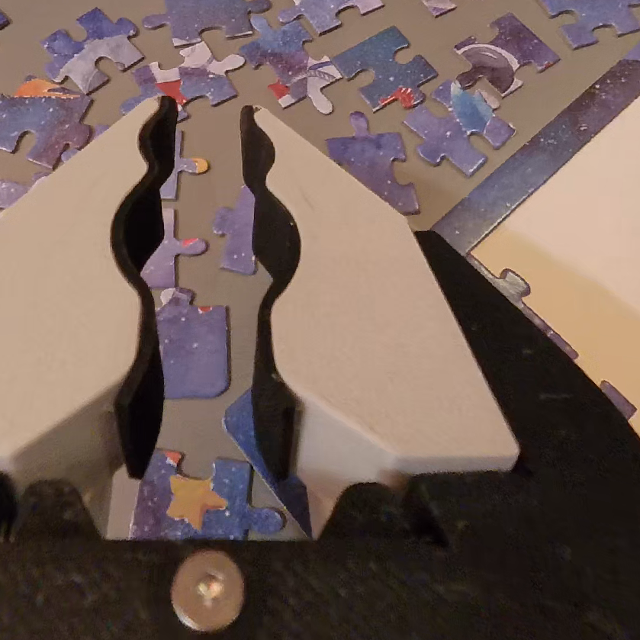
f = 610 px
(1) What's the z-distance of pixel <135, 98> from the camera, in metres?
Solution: It's roughly 0.204 m from the lens.
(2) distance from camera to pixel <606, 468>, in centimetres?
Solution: Roughly 7.5 cm.
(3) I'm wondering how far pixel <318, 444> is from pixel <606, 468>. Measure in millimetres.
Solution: approx 29 mm
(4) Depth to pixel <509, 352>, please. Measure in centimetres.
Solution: Depth: 8.4 cm.
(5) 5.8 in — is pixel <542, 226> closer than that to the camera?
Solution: no
